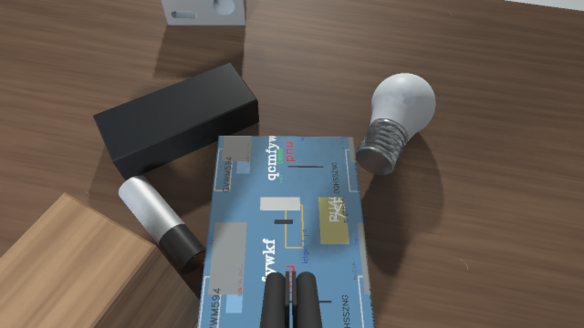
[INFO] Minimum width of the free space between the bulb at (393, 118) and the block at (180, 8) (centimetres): 13.4
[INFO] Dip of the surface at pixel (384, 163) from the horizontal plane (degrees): 89
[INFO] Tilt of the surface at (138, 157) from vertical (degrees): 1
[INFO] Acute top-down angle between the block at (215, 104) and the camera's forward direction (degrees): 56
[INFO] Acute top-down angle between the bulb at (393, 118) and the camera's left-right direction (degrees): 62
